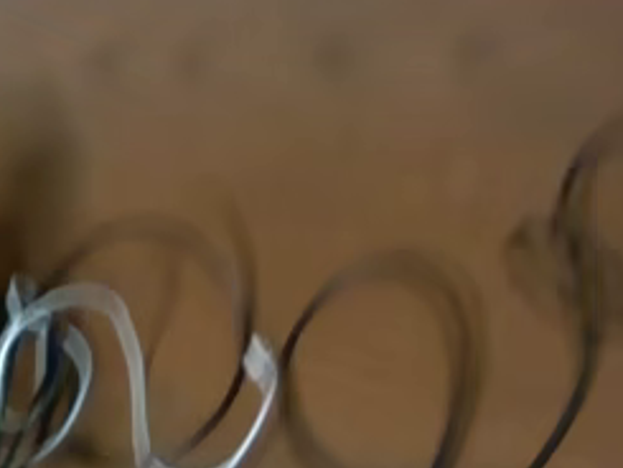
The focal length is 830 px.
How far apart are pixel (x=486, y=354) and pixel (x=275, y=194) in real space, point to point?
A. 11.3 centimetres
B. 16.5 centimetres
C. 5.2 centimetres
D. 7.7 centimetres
B. 16.5 centimetres

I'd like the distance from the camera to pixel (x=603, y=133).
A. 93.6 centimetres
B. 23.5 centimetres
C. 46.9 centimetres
C. 46.9 centimetres

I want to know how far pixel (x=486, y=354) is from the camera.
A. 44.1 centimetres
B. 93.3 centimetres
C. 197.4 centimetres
A. 44.1 centimetres

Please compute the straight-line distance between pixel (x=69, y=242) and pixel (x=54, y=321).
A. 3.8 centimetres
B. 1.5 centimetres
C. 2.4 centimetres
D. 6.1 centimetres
D. 6.1 centimetres

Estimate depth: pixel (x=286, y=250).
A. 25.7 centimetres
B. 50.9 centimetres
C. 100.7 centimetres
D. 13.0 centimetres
B. 50.9 centimetres

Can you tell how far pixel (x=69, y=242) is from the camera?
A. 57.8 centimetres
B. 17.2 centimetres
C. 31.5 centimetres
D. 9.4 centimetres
A. 57.8 centimetres

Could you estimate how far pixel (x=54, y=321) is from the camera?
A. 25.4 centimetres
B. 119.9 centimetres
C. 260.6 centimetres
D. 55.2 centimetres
D. 55.2 centimetres

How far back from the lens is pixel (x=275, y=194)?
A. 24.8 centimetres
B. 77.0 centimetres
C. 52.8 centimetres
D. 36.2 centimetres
C. 52.8 centimetres

